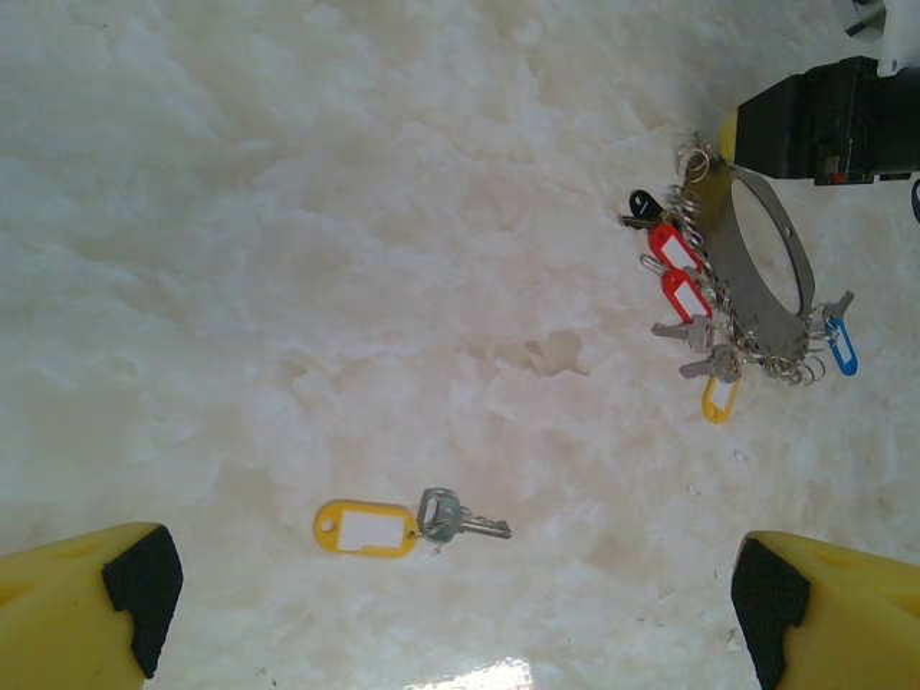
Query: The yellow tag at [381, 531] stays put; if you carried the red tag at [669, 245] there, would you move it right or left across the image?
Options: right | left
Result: left
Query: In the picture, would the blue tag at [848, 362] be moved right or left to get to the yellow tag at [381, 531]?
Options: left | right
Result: left
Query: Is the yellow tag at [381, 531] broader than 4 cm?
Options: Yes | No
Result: No
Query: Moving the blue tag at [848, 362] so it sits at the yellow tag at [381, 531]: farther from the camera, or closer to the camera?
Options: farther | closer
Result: closer
